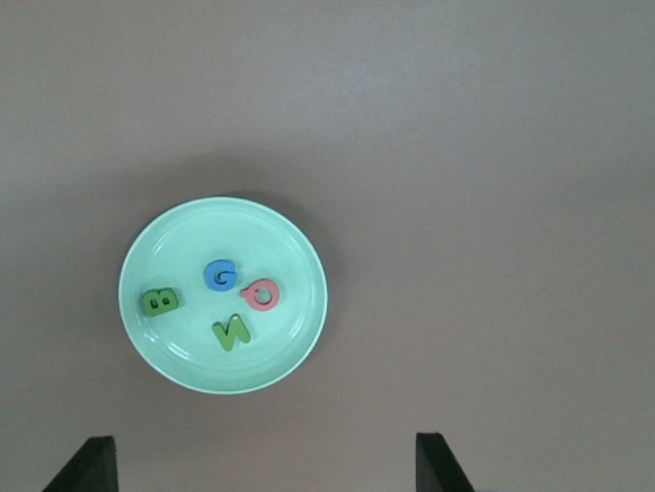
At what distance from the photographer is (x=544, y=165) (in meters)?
0.505

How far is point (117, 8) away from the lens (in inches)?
17.28

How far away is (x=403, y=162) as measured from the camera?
492 mm

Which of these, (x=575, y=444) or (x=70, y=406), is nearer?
(x=70, y=406)

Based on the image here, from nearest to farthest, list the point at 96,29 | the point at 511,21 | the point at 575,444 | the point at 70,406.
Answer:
1. the point at 96,29
2. the point at 511,21
3. the point at 70,406
4. the point at 575,444

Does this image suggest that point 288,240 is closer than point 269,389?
Yes

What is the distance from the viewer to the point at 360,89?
0.474 meters

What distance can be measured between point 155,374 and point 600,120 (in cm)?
50.9

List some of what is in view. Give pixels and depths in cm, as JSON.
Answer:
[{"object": "mint green plate", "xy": [159, 337], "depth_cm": 50.0}]

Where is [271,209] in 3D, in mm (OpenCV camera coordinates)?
(-52, -33, 465)

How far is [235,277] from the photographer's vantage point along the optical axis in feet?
1.619

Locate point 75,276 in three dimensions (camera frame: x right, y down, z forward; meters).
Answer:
(-0.249, 0.030, 0.487)

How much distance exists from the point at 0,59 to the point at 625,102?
578 millimetres

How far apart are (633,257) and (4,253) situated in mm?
631

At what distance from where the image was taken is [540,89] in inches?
19.23

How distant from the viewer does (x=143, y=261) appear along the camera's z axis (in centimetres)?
47.9

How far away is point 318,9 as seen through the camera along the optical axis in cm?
45.5

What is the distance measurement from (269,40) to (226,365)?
317mm
